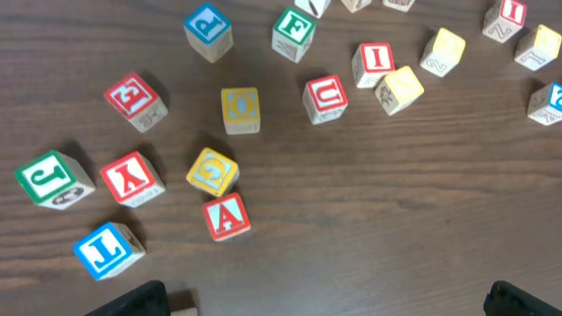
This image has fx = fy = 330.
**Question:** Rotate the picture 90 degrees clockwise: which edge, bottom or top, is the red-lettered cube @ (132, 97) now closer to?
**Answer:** top

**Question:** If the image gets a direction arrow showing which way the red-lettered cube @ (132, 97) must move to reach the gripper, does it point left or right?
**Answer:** right

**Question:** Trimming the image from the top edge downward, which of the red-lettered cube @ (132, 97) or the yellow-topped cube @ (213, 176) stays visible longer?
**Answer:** the yellow-topped cube

